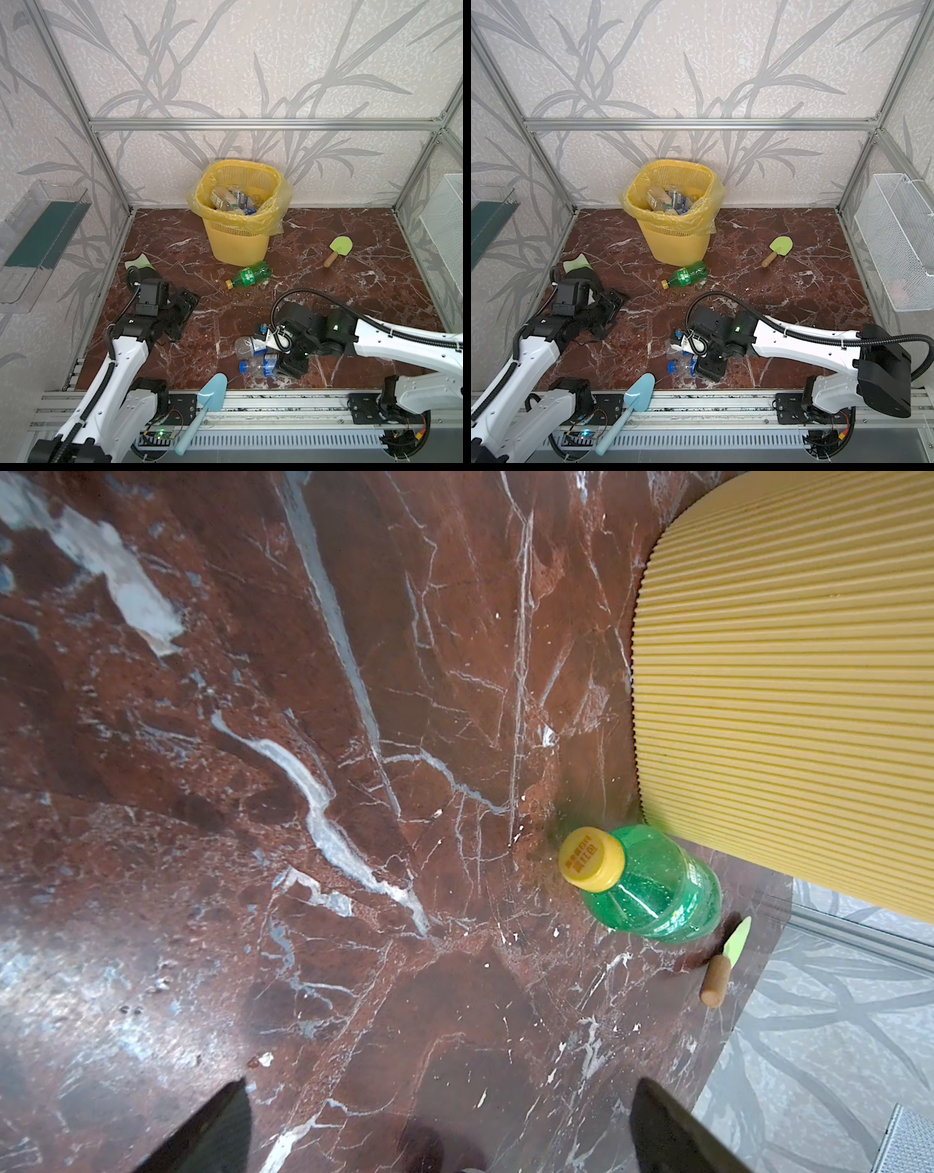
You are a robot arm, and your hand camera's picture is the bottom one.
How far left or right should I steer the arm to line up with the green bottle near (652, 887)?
Right 12.1 centimeters.
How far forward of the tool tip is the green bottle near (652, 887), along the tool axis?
14.5 centimeters.
